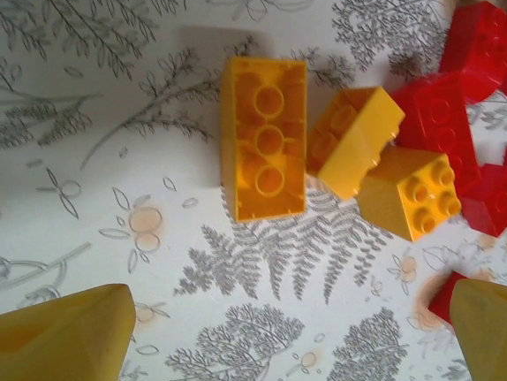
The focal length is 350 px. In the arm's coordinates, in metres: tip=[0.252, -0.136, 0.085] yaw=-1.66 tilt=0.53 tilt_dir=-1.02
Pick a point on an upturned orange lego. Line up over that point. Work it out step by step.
Upturned orange lego: pixel (263, 140)
Going straight down, the gripper lands at: (224, 226)
Gap right in the picture ≈ 0.013 m
Gap up in the picture ≈ 0.040 m
Picture right, in the arm's axes = (cos(yaw), sin(yaw)) = (cos(-1.66), sin(-1.66)) = (-0.089, -0.996)
Picture up, in the arm's axes = (-sin(yaw), cos(yaw)) = (0.996, -0.089)
Move = gap right * picture right + gap up * picture up = 0.013 * (-0.089, -0.996) + 0.040 * (0.996, -0.089) = (0.039, -0.017) m
Goal = tip + move = (0.252, -0.136) + (0.039, -0.017) = (0.291, -0.153) m
Length of the move = sqrt(0.039^2 + (-0.017)^2) = 0.043 m
Already lined up (within 0.02 m)? 0.043 >= 0.02, so no
